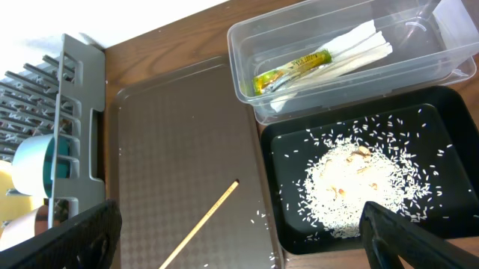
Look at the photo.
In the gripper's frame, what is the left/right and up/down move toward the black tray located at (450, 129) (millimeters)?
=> It's 295 mm right and 64 mm down in the gripper's frame.
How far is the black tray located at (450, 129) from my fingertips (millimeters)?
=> Around 384 mm, I'd say.
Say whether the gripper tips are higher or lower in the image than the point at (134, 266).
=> The gripper tips are higher in the image.
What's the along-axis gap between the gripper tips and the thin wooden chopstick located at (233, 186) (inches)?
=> That'd be 10.1 in.
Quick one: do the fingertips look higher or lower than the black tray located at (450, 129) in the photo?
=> The fingertips are lower in the photo.
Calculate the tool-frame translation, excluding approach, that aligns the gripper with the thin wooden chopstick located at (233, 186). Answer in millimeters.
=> Shift 7 mm left and 175 mm down.
